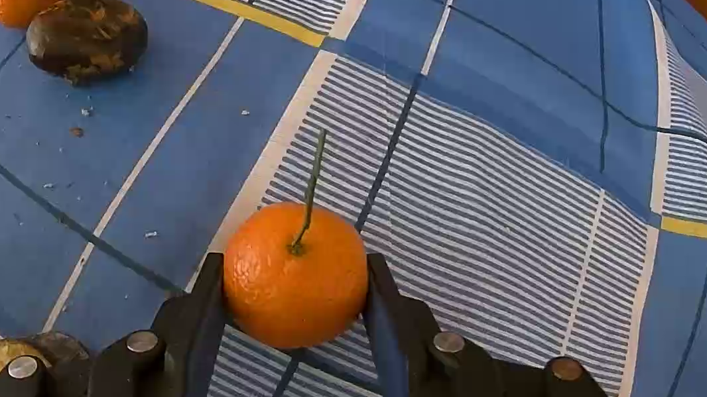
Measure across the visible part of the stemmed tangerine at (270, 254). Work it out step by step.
Real size ≈ 3.6 cm
Endpoints: (223, 271), (354, 226)
Apparent size = √((354 - 223)² + (271 - 226)²) = 139 px
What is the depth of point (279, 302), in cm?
9.2
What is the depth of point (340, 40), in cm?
16.0
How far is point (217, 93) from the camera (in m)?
0.149
